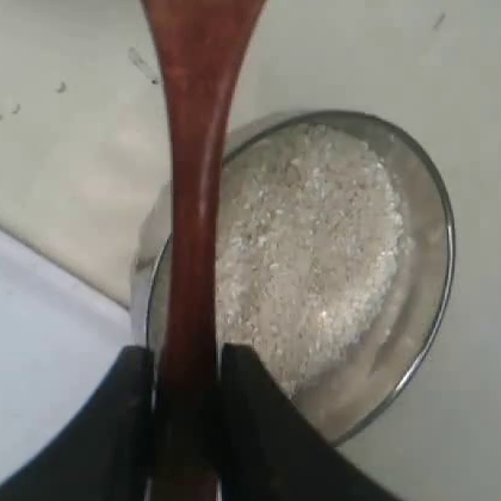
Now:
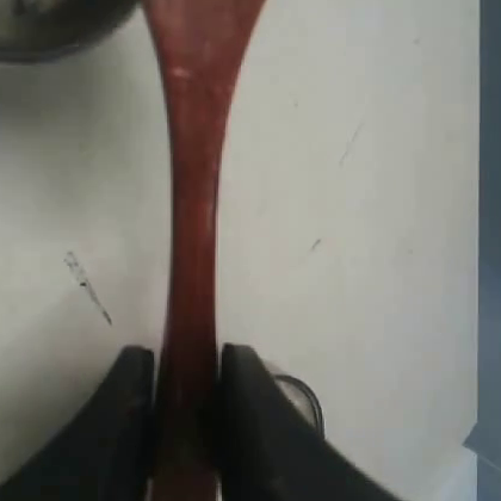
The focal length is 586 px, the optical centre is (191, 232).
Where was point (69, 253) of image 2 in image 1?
[131, 49]
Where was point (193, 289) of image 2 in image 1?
moved
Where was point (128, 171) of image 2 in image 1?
out of view
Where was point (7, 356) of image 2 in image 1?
[98, 155]
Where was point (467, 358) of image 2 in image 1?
out of view
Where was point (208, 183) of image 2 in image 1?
moved
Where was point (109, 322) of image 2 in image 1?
hidden
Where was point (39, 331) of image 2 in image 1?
[123, 130]
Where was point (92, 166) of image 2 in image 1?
out of view
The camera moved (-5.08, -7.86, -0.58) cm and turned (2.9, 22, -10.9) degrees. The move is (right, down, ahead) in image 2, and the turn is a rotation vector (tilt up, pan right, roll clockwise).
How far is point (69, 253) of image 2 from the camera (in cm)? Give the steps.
Match in image 1: (131, 49)
Lens distortion: small
Without the rotation = (131, 49) rotated by (-2.9, -22, 10.9) degrees = (-75, 32)
Shift in y = 32 − 253 = -221 px
Pixels from centre = 32 − 232 = -200 px
Depth = (focal length × move down − pixels from centre × move ahead) / shift = (586 × (-7.86) − (-200) × (-0.58)) / (-221) = (-4605.96 − 116) / (-221) = -4721.96 / (-221) = 21.4 cm
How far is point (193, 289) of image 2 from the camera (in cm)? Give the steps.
Match in image 1: it moved, so can't triangulate
Depth by eye ≈ 9.9 cm
